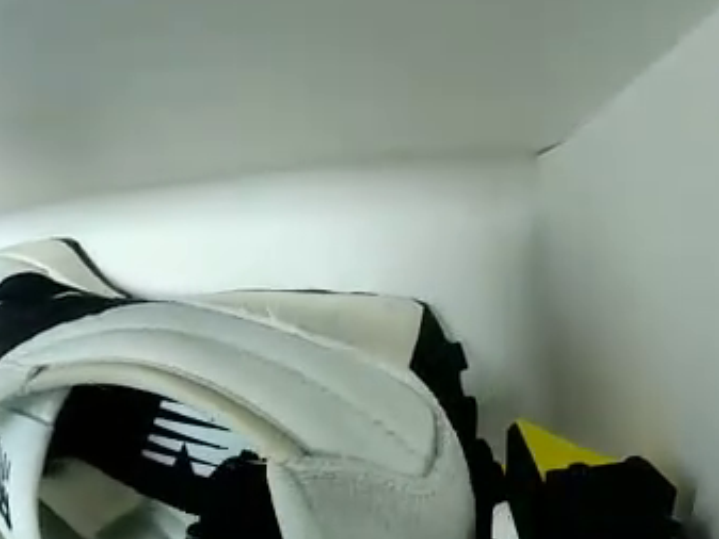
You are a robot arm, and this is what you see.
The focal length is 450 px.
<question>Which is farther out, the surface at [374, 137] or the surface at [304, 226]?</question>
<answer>the surface at [304, 226]</answer>
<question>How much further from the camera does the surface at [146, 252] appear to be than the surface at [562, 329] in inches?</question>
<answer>1.4 inches</answer>
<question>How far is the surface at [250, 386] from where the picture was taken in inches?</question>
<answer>3.2 inches</answer>
